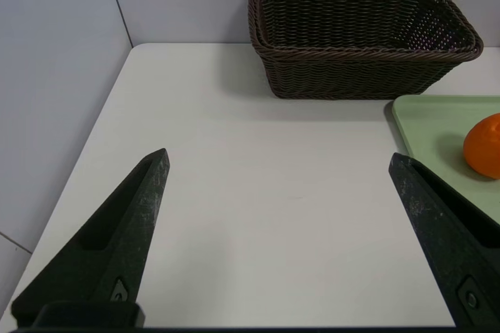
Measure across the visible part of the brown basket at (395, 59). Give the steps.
Actual span ≈ 27.9 cm
Edge pixels: (255, 49), (482, 49)
Span in the image = 482 - 255 = 227 px
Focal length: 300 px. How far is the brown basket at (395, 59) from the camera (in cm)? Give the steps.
Depth = focal length × actual span / span in the image = 300 × 27.9 / 227 = 36.9 cm
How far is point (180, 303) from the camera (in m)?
0.273
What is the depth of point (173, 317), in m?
0.266
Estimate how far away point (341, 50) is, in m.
0.362
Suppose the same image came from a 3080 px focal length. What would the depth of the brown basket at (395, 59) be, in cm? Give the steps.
Depth = focal length × actual span / span in the image = 3080 × 27.9 / 227 = 378.6 cm
